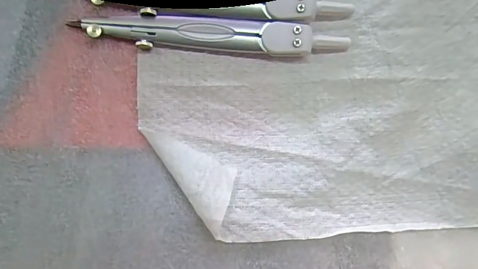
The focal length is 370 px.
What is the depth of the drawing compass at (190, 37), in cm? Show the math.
Opposite edges: (65, 24), (350, 41)
True size ~ 13.5 cm
Size in the image = sqrt((350 - 65)**2 + (41 - 24)**2) = 286 px
Distance = focal length * true size / size in the image = 370 * 13.5 / 286 = 17.5 cm
